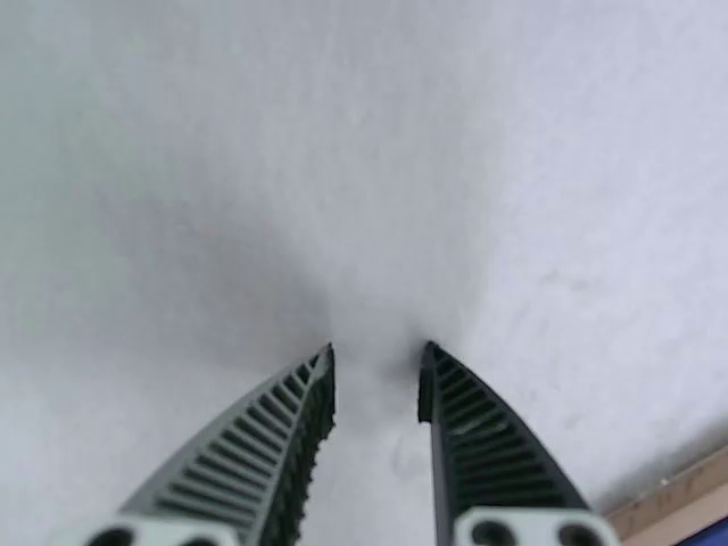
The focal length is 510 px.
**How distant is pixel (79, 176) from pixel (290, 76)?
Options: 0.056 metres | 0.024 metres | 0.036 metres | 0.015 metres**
0.056 metres

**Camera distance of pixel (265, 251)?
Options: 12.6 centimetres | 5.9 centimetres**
12.6 centimetres

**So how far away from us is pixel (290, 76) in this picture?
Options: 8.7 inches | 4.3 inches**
4.3 inches

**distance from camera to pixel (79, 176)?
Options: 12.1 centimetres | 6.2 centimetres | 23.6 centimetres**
12.1 centimetres

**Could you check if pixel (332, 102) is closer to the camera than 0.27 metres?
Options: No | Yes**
Yes

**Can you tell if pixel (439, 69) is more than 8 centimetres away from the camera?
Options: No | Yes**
Yes

